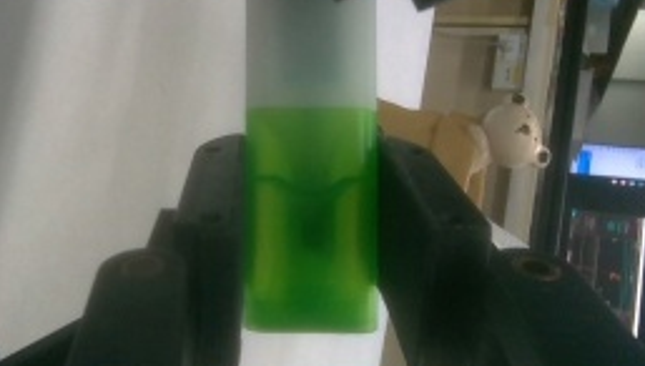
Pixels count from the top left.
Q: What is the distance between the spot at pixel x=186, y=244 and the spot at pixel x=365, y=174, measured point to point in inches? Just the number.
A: 1.2
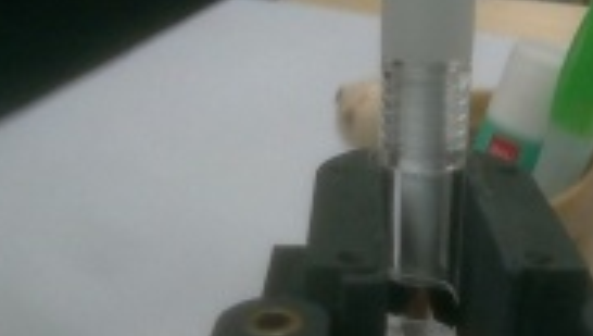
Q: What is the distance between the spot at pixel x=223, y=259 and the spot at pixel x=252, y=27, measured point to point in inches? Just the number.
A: 10.6
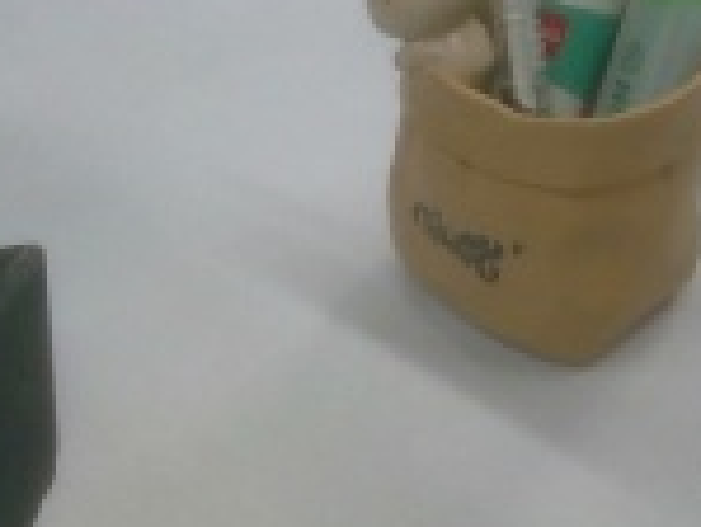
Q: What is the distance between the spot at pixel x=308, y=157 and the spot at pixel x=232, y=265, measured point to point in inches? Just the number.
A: 2.4
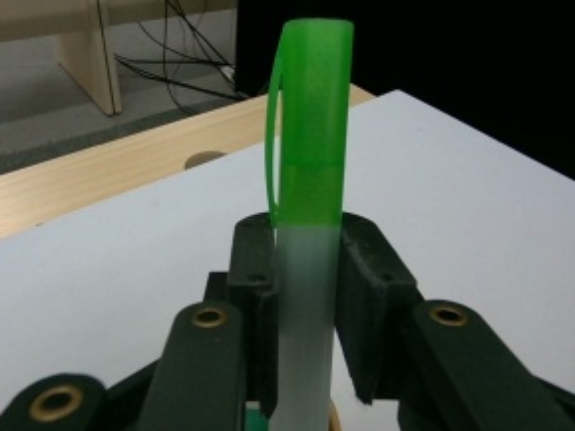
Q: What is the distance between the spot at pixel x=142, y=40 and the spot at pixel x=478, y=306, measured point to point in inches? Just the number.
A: 79.6
